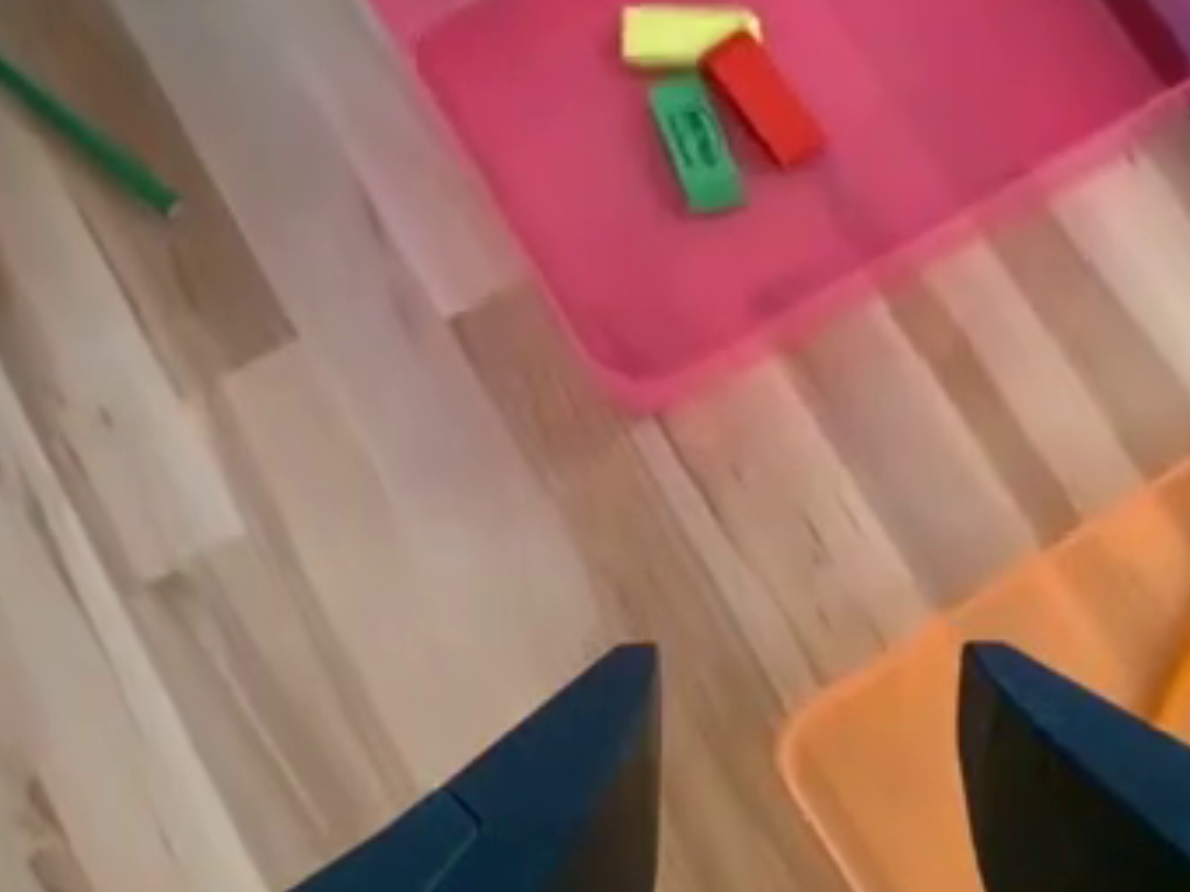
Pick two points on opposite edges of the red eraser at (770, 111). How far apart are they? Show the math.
Actual size ≈ 5.0 cm
Endpoints: (721, 42), (804, 159)
Size in the image = √((804 − 721)² + (159 − 42)²) = 143 px
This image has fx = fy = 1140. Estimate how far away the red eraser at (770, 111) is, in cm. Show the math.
Distance from the camera = focal length × actual size / size in the image = 1140 × 5.0 / 143 = 39.9 cm
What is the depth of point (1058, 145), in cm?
41.2
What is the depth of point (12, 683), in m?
0.348
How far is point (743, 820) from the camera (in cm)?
35.7
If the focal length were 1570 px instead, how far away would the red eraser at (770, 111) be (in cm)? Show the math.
Distance from the camera = focal length × actual size / size in the image = 1570 × 5.0 / 143 = 54.9 cm
